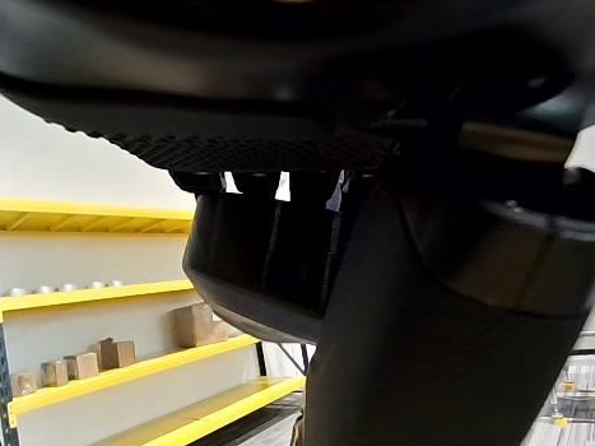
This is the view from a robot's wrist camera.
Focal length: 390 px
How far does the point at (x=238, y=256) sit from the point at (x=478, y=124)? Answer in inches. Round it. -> 3
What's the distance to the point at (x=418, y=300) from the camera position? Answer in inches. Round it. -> 3
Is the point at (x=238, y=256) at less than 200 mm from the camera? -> Yes.
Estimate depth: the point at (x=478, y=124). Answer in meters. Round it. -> 0.07
